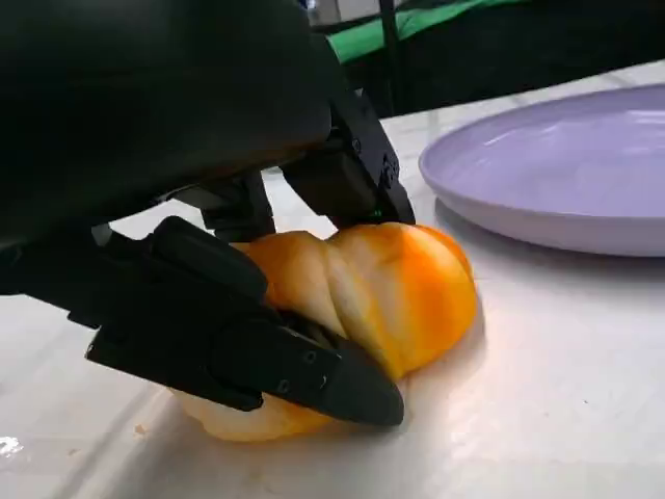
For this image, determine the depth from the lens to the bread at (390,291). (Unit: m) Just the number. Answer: 0.126
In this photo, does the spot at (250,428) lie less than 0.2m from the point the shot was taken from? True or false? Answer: True.
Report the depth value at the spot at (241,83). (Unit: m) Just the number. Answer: 0.070
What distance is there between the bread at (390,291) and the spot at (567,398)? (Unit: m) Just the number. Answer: 0.061
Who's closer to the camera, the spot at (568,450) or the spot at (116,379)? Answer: spot at (568,450)
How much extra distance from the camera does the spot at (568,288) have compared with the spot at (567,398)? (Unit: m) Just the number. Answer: 0.043
